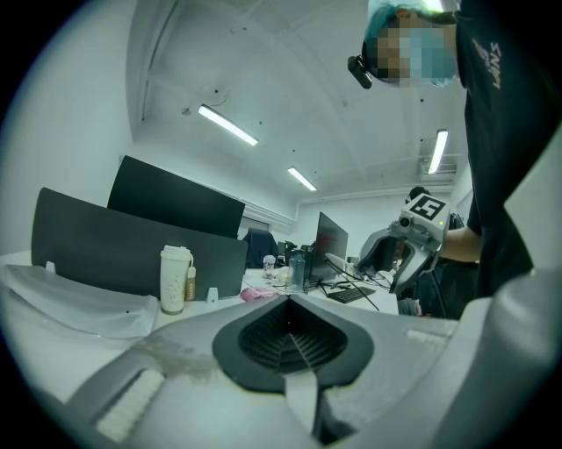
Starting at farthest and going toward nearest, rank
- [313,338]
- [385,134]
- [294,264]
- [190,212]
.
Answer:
[385,134]
[294,264]
[190,212]
[313,338]

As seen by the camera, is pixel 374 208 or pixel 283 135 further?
pixel 374 208

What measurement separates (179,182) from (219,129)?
9.254 ft

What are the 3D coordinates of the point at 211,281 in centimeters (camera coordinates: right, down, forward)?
(-26.5, 20.2, 43.1)

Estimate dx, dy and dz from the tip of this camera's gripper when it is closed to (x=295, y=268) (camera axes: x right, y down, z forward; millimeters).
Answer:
(53, 160, 534)

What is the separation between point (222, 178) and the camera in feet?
9.68

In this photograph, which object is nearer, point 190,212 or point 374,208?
point 190,212

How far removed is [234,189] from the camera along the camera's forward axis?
10.362 ft

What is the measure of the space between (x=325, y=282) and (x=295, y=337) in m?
0.99

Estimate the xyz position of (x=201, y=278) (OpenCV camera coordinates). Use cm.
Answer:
(-28.9, 18.4, 40.5)

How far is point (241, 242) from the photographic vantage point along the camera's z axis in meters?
0.53

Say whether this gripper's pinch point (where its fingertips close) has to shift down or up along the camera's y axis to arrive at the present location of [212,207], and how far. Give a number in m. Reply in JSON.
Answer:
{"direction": "up", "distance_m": 0.144}

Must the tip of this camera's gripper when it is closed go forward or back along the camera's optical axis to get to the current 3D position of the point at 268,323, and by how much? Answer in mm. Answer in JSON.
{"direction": "back", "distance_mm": 31}

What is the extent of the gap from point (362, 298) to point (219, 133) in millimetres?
3576

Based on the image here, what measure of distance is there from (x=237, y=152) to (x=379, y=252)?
3629 millimetres

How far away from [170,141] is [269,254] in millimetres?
3202

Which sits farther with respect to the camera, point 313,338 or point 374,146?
point 374,146

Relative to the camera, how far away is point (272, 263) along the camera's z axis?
3.166ft

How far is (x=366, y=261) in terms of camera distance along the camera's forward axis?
19.3cm

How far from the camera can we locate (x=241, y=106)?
1881 millimetres

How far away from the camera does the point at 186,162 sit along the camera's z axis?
2345mm

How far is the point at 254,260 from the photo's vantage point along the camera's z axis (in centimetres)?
129.6

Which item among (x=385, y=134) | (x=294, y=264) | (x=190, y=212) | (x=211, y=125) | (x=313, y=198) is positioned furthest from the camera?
(x=313, y=198)

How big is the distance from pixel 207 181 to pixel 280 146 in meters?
1.86

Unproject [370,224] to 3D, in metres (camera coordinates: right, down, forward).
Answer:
(2.201, -0.039, 3.003)

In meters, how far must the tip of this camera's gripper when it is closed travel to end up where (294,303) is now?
0.01

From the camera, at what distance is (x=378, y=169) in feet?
9.12
